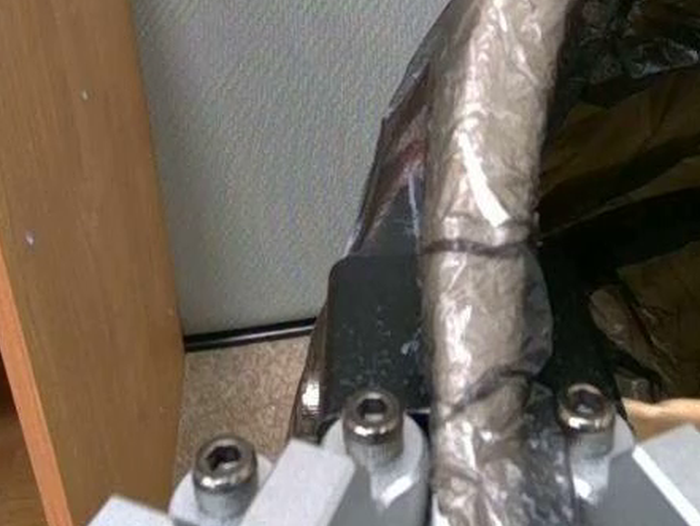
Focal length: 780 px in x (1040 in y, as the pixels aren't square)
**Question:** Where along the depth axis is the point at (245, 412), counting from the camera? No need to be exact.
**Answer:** 684 mm

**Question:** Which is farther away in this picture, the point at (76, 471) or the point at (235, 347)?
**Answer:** The point at (235, 347)

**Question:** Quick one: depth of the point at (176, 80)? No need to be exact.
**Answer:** 614 mm

